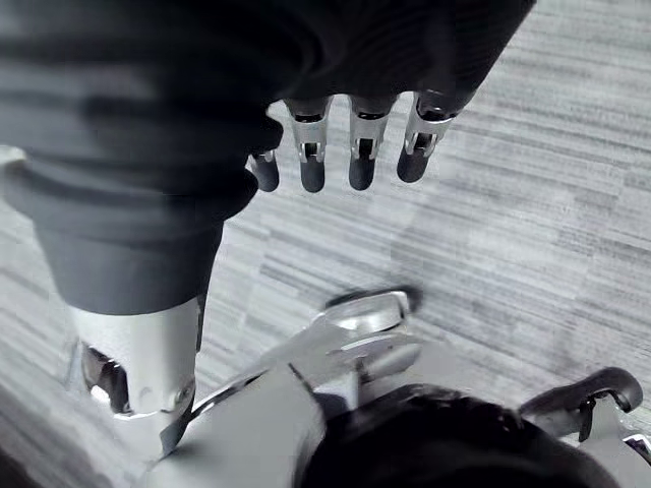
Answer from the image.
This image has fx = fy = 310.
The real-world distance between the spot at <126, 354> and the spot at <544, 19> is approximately 72.5 centimeters.
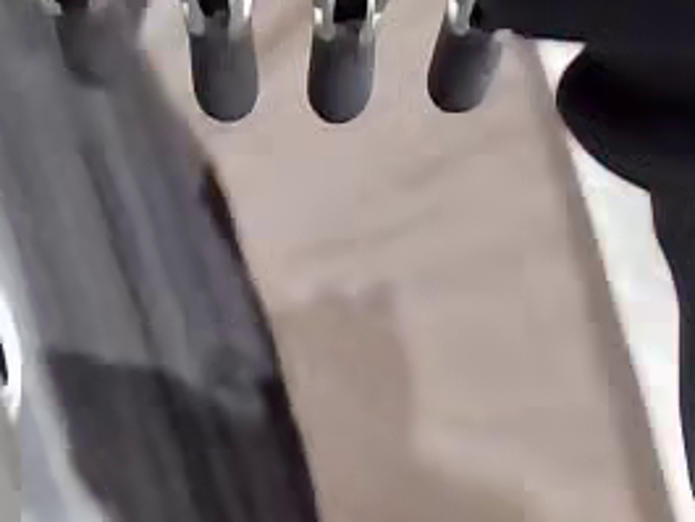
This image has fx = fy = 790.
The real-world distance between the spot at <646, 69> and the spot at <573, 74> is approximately 1.4 centimeters.
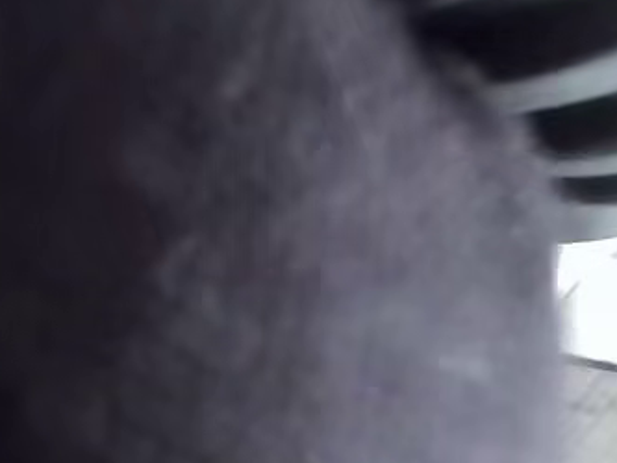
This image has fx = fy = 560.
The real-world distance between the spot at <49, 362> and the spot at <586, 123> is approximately 6.6 centimeters.
